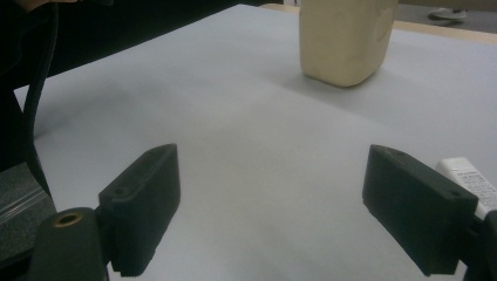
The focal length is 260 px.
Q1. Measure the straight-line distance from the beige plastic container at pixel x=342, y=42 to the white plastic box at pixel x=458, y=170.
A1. About 15.7 centimeters.

